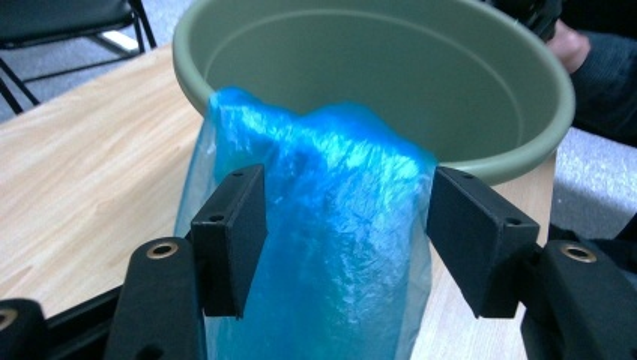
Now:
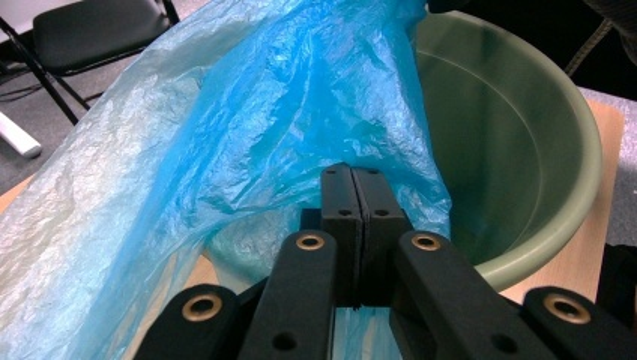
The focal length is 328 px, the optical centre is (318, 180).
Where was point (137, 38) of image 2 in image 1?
[95, 18]
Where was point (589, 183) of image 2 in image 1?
[566, 111]
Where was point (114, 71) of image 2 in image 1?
[59, 56]
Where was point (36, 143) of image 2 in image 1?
out of view
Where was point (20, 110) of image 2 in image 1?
out of view
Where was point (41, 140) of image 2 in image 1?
out of view
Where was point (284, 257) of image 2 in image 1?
on the gripper
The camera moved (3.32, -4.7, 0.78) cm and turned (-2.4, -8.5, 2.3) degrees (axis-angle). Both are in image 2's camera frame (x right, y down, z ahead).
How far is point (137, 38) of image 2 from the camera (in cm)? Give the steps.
In image 1: (95, 18)
Lens distortion: small
Without the rotation = (95, 18) rotated by (2.4, 8.5, -2.3) degrees = (151, 23)
Shift in y = 23 - 38 = -15 px
Pixels from centre = 23 - 180 = -157 px
Depth = (focal length * move down - pixels from centre * move ahead) / shift = (328 * (-4.7) - (-157) * 0.78) / (-15) = (-1541.6 - (-122.46)) / (-15) = -1419.14 / (-15) = 94.6 cm
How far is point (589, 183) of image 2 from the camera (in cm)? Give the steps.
In image 1: (566, 111)
Lens distortion: small
Without the rotation = (566, 111) rotated by (2.4, 8.5, -2.3) degrees = (653, 73)
Shift in y = 73 - 183 = -110 px
Pixels from centre = 73 - 180 = -107 px
Depth = (focal length * move down - pixels from centre * move ahead) / shift = (328 * (-4.7) - (-107) * 0.78) / (-110) = (-1541.6 - (-83.46)) / (-110) = -1458.14 / (-110) = 13.3 cm
